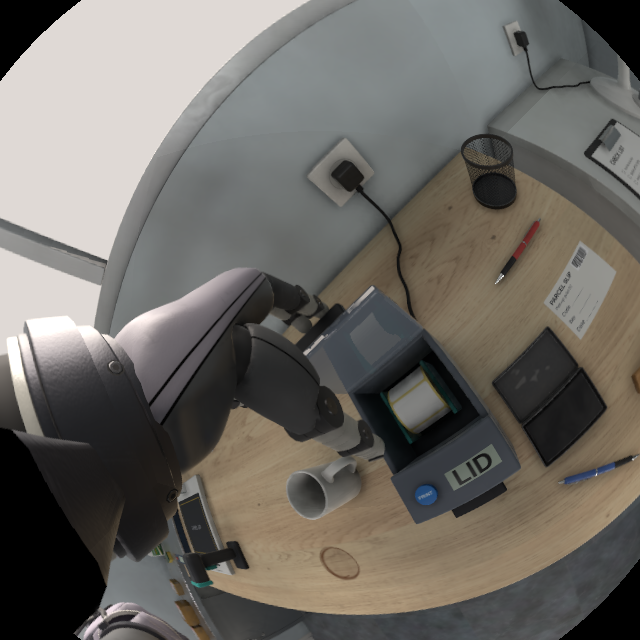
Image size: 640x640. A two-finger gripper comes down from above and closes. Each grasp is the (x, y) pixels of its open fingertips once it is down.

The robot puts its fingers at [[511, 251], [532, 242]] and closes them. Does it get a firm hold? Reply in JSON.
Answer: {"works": false, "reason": "slips"}

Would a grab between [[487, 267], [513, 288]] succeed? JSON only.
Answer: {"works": false, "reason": "off_balance"}

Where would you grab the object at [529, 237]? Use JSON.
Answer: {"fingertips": [[512, 239], [532, 255]]}

